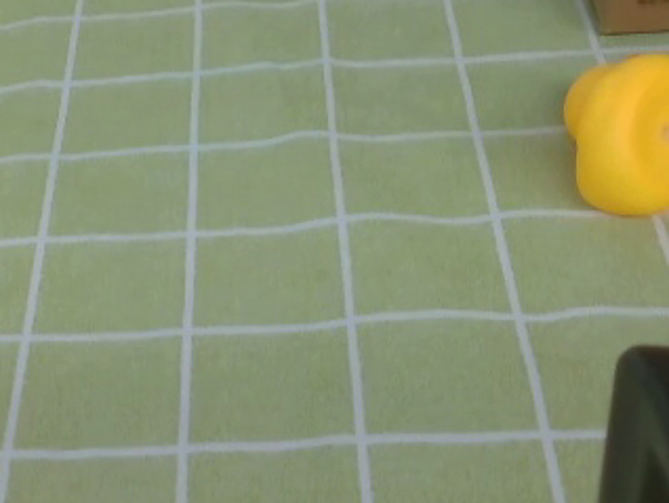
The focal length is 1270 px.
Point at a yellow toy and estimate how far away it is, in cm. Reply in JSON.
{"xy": [642, 135], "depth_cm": 41.4}
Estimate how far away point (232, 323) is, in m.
0.406
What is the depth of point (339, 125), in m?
0.476
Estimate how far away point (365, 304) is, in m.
0.408
